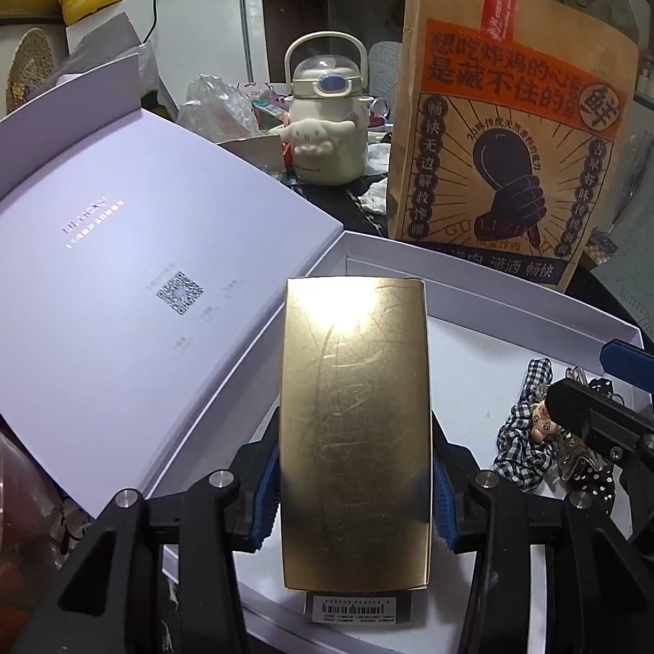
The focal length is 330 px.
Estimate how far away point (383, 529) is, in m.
0.076
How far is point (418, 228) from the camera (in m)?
0.210
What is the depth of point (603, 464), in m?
0.134
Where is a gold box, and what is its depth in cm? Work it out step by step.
Pixel: (356, 436)
Opposite edges: (279, 435), (431, 435)
Size in pixels = 431 - 279 = 152 px
Real size ≈ 4.2 cm
Depth = focal length * real size / size in pixels = 330 * 4.2 / 152 = 9.1 cm
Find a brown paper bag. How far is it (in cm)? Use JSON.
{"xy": [514, 95], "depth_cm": 13.4}
